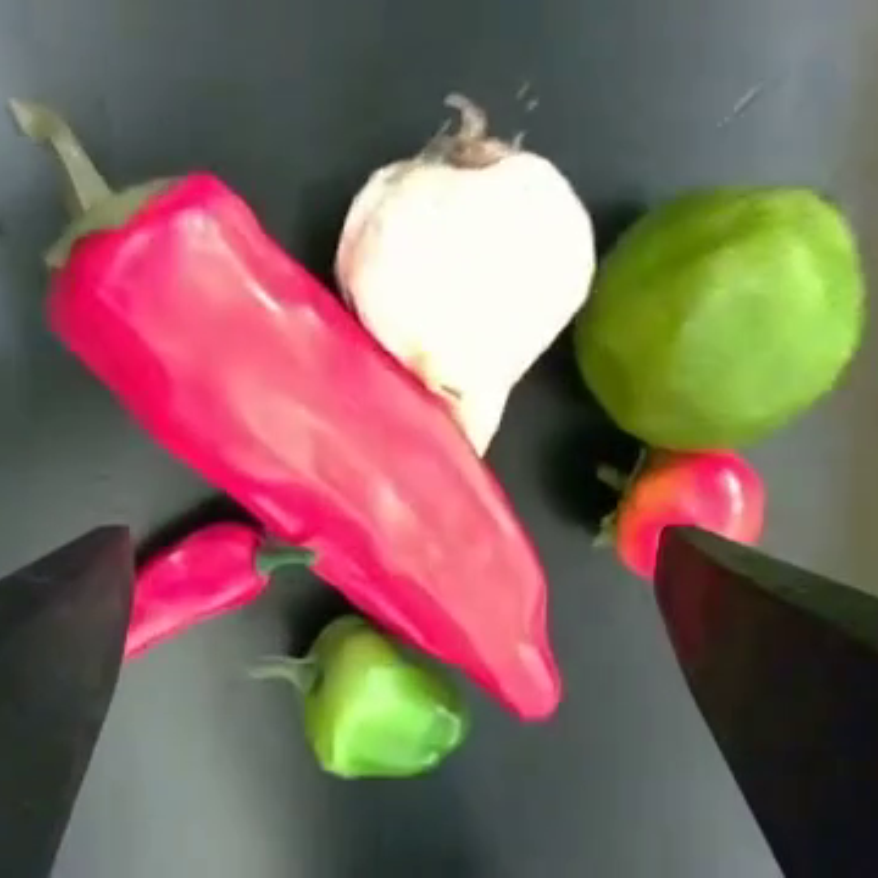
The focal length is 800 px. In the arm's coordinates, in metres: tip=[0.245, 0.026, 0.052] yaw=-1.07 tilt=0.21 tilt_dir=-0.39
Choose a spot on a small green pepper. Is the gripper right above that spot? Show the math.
Small green pepper: pixel (376, 698)
Where the gripper would land: (374, 503)
Error right in the image ≈ 0.002 m
Error up in the image ≈ -0.042 m
Image right, in the arm's axes = (cos(yaw), sin(yaw)) = (cos(-1.07), sin(-1.07)) = (0.480, -0.877)
Image up, in the arm's axes = (-sin(yaw), cos(yaw)) = (0.877, 0.480)
Move = error right × image right + error up × image up = 0.002 × (0.480, -0.877) + (-0.042) × (0.877, 0.480) = (-0.036, -0.022) m
New position = tip + move = (0.245, 0.026) + (-0.036, -0.022) = (0.209, 0.004) m
Distance to move = √((-0.036)² + (-0.022)²) = 0.042 m
Lined up (within 0.02 m)? 0.042 ≥ 0.02, so no
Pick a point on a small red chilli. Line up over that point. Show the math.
Small red chilli: pixel (196, 584)
Where the gripper would land: (374, 503)
Error right in the image ≈ -0.031 m
Error up in the image ≈ -0.019 m
Image right, in the arm's axes = (cos(yaw), sin(yaw)) = (cos(-1.07), sin(-1.07)) = (0.480, -0.877)
Image up, in the arm's axes = (-sin(yaw), cos(yaw)) = (0.877, 0.480)
Move = error right × image right + error up × image up = -0.031 × (0.480, -0.877) + (-0.019) × (0.877, 0.480) = (-0.032, 0.018) m
New position = tip + move = (0.245, 0.026) + (-0.032, 0.018) = (0.213, 0.044) m
Distance to move = √((-0.032)² + 0.018²) = 0.037 m
Lined up before the move (within 0.02 m)? 0.037 ≥ 0.02, so no
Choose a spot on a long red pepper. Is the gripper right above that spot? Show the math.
Long red pepper: pixel (296, 428)
Where the gripper would land: (374, 503)
Error right in the image ≈ -0.014 m
Error up in the image ≈ 0.014 m
Image right, in the arm's axes = (cos(yaw), sin(yaw)) = (cos(-1.07), sin(-1.07)) = (0.480, -0.877)
Image up, in the arm's axes = (-sin(yaw), cos(yaw)) = (0.877, 0.480)
Move = error right × image right + error up × image up = -0.014 × (0.480, -0.877) + 0.014 × (0.877, 0.480) = (0.006, 0.019) m
New position = tip + move = (0.245, 0.026) + (0.006, 0.019) = (0.251, 0.045) m
Distance to move = √(0.006² + 0.019²) = 0.01992 m
Lined up (within 0.02 m)? 0.01992 < 0.02, so yes
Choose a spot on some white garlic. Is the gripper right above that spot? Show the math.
White garlic: pixel (474, 257)
Where the gripper would land: (374, 503)
Error right in the image ≈ 0.015 m
Error up in the image ≈ 0.041 m
Image right, in the arm's axes = (cos(yaw), sin(yaw)) = (cos(-1.07), sin(-1.07)) = (0.480, -0.877)
Image up, in the arm's axes = (-sin(yaw), cos(yaw)) = (0.877, 0.480)
Move = error right × image right + error up × image up = 0.015 × (0.480, -0.877) + 0.041 × (0.877, 0.480) = (0.043, 0.007) m
New position = tip + move = (0.245, 0.026) + (0.043, 0.007) = (0.288, 0.033) m
Distance to move = √(0.043² + 0.007²) = 0.044 m
Lined up (within 0.02 m)? 0.044 ≥ 0.02, so no
